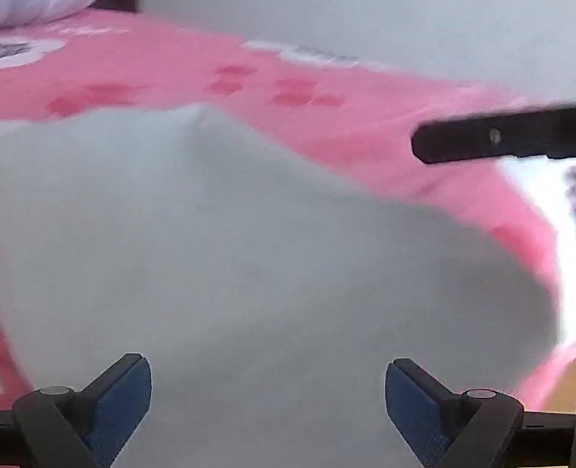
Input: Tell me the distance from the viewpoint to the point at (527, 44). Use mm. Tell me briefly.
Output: Relative to the camera, the point at (527, 44) sits at a depth of 1200 millimetres.
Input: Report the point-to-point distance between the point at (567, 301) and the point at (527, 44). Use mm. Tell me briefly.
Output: Taking depth into account, the point at (567, 301) and the point at (527, 44) are 1068 millimetres apart.
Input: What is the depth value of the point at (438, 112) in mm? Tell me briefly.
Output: The camera sees the point at (438, 112) at a depth of 524 millimetres.
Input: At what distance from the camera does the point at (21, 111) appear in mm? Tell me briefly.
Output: From where the picture was taken, the point at (21, 111) is about 491 millimetres away.
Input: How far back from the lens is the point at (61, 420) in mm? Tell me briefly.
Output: Seen from the camera, the point at (61, 420) lies at a depth of 86 millimetres.
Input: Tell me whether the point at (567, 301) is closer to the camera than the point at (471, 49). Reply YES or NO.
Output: YES
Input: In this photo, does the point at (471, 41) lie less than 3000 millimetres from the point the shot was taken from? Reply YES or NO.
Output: YES
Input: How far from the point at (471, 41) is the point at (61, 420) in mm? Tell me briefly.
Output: As the crow flies, the point at (61, 420) to the point at (471, 41) is 1427 millimetres.
